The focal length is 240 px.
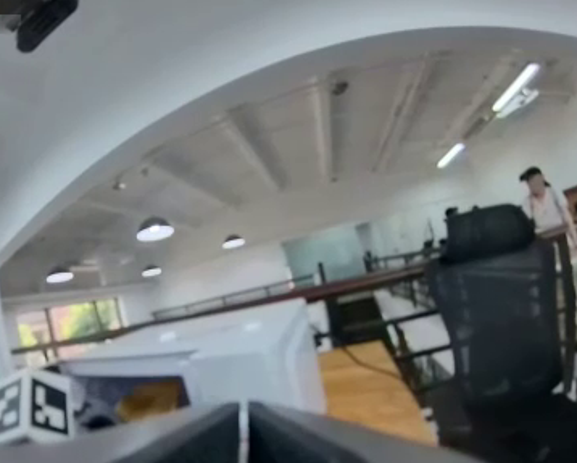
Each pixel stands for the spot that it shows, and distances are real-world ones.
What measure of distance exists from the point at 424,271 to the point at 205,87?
4.630ft

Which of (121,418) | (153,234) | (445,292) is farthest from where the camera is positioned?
(153,234)

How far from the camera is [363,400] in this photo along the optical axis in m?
0.459

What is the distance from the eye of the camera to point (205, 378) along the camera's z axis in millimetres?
200

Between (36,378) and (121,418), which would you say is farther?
(121,418)

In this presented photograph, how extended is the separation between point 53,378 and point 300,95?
4.199 meters

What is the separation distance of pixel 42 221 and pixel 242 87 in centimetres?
215.2

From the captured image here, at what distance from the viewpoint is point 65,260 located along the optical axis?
13.838ft

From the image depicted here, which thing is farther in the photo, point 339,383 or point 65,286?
point 65,286

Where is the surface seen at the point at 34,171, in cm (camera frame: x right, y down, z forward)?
(-235.0, -72.2, 158.6)

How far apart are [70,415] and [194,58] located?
5.816 ft

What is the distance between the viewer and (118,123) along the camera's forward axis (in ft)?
4.508

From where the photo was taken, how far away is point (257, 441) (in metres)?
0.080

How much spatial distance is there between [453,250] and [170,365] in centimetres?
93.8

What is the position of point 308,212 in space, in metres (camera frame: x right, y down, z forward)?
(0.490, -0.473, 6.021)

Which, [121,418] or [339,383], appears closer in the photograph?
[121,418]

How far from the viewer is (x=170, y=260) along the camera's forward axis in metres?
5.974

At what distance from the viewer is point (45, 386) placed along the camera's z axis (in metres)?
0.135

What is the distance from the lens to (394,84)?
143.40 inches

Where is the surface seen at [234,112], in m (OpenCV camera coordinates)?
(-0.770, -1.860, 3.608)

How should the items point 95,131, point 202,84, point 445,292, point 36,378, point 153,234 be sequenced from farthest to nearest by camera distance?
point 153,234
point 95,131
point 202,84
point 445,292
point 36,378

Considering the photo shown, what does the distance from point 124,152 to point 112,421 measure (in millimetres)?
1681

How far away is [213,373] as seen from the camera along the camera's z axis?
199mm
